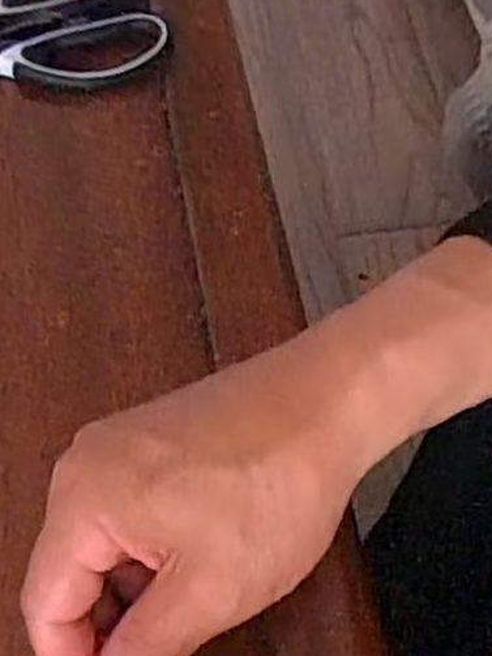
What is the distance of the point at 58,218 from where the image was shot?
40.6cm

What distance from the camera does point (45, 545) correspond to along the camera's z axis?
0.26 m

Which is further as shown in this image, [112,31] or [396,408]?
[112,31]

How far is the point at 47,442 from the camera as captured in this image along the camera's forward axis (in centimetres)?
34.7

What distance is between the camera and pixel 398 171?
99.2 centimetres

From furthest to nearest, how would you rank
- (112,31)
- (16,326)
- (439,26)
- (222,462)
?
(439,26)
(112,31)
(16,326)
(222,462)

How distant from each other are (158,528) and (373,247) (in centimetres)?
74.3

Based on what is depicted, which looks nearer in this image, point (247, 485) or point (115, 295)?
point (247, 485)

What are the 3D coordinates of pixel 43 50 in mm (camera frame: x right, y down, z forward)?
(-101, -135, 444)

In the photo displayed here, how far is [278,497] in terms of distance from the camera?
0.25 m

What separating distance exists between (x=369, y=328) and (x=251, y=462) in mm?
57

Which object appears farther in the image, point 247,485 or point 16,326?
point 16,326

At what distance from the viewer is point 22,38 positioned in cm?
44.9

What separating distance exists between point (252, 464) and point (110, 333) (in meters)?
0.15

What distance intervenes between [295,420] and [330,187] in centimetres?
75.8

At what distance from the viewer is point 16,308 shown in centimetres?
38.0

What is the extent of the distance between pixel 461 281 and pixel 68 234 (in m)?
0.20

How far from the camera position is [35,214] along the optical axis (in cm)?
40.7

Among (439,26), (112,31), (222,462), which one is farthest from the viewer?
(439,26)

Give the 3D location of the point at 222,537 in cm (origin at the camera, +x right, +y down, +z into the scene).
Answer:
(-0.7, 6.2, 24.6)

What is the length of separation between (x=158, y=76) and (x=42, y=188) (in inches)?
3.40

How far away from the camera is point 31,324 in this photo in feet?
1.23

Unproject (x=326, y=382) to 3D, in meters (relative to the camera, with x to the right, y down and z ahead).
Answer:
(0.024, 0.017, 0.259)
